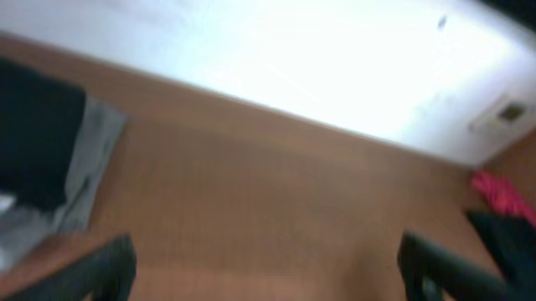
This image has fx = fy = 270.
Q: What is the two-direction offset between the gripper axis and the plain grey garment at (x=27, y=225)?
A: Left by 0.246 m, down by 0.117 m.
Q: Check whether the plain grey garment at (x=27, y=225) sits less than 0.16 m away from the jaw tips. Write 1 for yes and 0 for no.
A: 0
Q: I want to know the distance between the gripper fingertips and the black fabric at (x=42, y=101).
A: 0.370 m.
